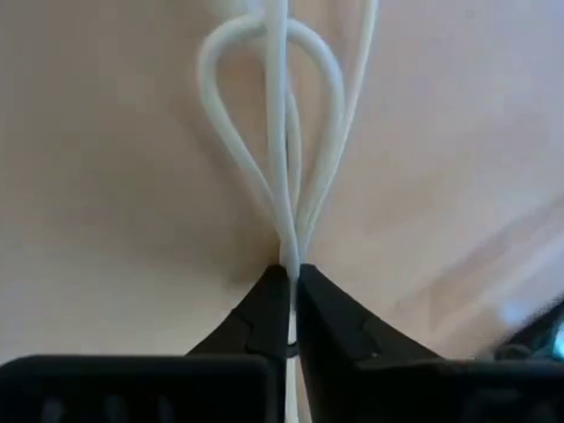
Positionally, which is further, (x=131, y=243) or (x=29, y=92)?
(x=131, y=243)

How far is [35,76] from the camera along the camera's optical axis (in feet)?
0.202

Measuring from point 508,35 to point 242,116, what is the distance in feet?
0.280

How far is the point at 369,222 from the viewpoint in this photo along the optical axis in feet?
0.400

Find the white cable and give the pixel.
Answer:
(277, 140)

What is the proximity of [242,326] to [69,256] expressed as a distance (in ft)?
0.135

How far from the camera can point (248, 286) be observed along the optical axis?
0.108 metres

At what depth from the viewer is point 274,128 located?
90mm

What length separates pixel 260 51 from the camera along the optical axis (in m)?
0.082

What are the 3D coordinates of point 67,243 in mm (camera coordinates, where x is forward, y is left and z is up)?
(77, 45, -7)

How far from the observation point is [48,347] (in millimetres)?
85

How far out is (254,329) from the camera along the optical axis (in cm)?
6.7

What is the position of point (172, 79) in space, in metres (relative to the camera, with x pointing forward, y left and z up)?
(0.073, 0.022, 0.026)

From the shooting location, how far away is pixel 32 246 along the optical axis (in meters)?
0.073

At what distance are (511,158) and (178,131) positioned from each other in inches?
4.93

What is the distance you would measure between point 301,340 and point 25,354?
0.210 ft

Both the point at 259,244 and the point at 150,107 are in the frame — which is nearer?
the point at 150,107

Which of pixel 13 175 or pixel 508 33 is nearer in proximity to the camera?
pixel 13 175
